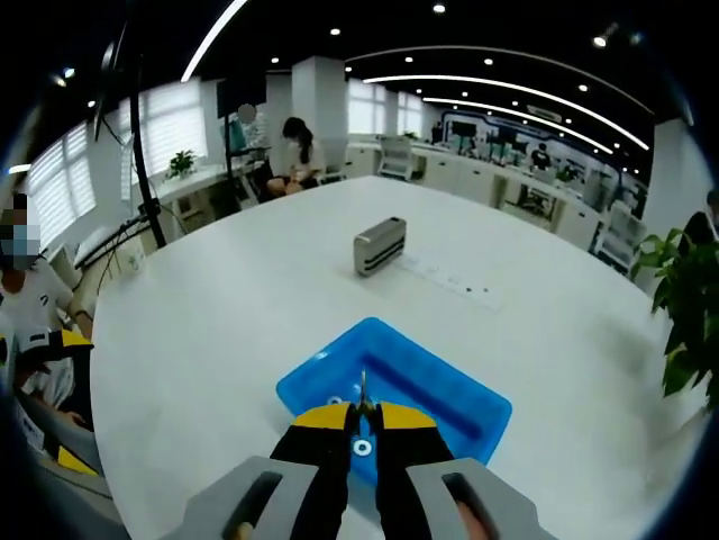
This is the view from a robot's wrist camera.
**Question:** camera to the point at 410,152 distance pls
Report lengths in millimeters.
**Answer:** 2325 mm

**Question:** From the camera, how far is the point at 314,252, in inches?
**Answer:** 17.3 in

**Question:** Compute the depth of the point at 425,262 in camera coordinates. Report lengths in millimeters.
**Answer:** 418 mm

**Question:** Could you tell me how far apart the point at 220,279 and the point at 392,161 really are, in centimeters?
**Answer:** 269.6 cm

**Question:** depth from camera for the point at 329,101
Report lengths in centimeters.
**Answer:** 340.3 cm

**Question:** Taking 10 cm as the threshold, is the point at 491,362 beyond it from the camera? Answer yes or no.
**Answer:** yes

